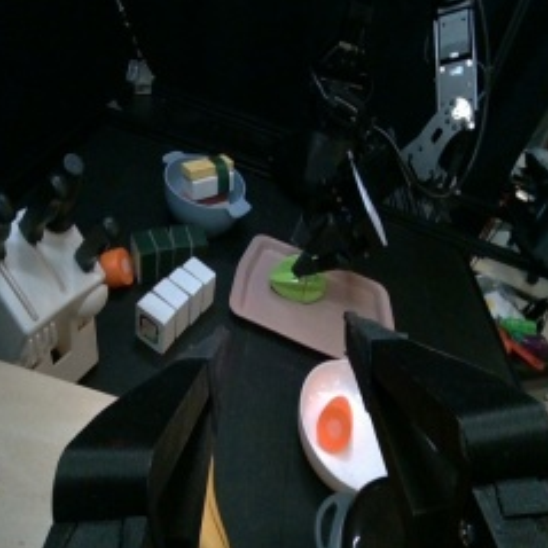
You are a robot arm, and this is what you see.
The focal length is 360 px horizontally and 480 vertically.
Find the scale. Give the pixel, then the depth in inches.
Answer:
Can't see any scale.
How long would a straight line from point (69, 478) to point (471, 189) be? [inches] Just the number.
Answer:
39.2
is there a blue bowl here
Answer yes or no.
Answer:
Yes.
